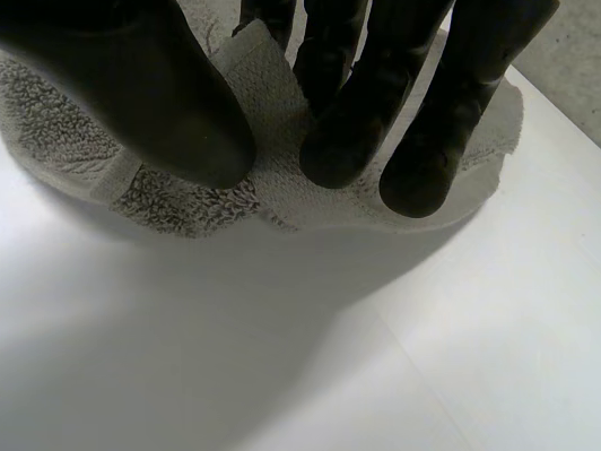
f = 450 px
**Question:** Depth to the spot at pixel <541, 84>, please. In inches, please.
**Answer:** 24.2 in

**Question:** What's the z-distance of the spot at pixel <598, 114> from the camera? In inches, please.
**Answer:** 22.8 in

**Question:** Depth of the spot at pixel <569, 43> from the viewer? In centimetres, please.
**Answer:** 58.4 cm

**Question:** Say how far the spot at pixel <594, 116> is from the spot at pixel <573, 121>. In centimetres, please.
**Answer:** 2.4 cm

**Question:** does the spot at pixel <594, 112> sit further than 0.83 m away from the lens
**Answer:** no

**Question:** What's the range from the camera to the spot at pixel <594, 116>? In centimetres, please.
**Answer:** 58.2 cm

